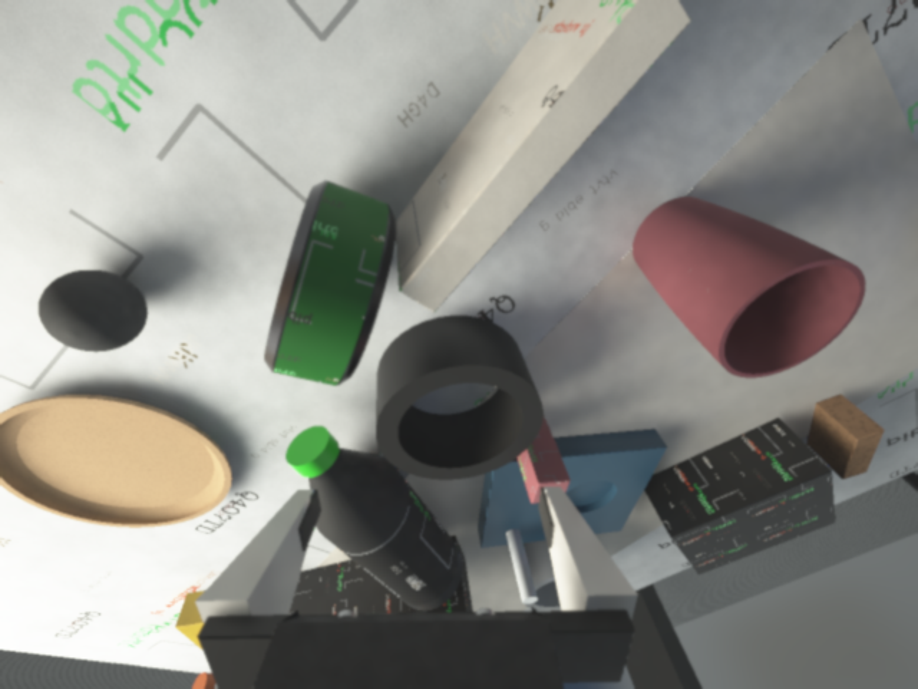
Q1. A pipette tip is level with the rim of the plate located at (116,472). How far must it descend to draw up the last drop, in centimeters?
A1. 1 centimeter

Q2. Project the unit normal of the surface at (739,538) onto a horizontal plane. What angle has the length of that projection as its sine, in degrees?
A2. 0°

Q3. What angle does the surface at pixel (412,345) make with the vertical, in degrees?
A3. 0°

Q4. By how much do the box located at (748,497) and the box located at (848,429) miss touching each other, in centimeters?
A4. 2 centimeters

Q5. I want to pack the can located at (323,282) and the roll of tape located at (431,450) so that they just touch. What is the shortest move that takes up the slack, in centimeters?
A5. 3 centimeters

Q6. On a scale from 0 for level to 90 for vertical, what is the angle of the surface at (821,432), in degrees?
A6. 90°

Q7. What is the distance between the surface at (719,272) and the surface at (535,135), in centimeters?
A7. 10 centimeters

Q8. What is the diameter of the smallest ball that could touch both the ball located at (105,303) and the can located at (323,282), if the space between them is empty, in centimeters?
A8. 7 centimeters

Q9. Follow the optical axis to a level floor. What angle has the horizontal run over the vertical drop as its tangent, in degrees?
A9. 39°

